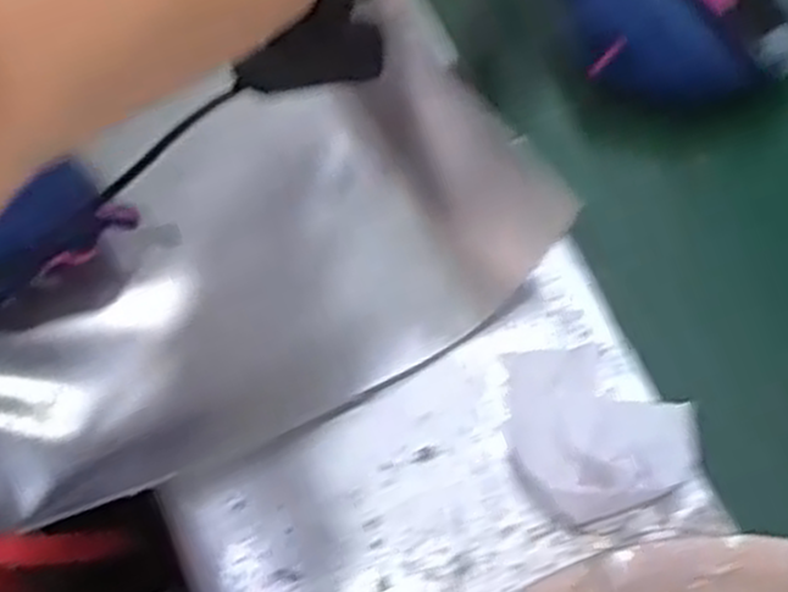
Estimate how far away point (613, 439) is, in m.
0.49
